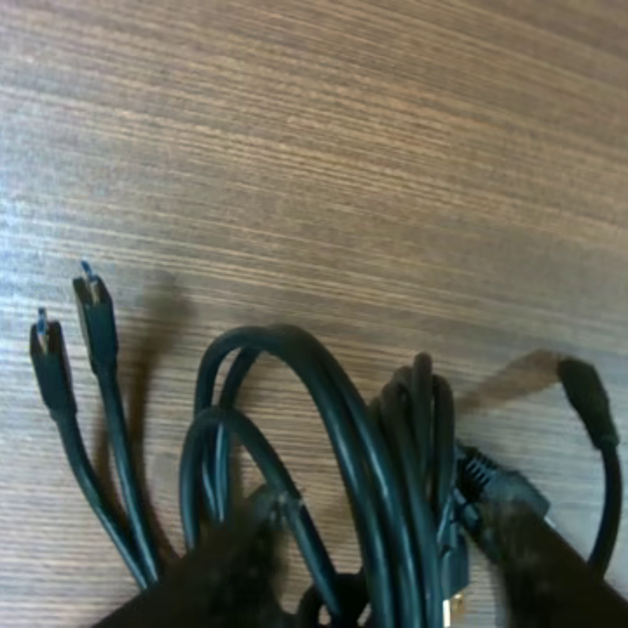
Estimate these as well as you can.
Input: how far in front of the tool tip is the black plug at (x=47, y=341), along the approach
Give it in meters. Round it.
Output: Roughly 0.08 m.
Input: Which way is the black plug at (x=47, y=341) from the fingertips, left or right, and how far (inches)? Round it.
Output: Roughly 4 in to the left.
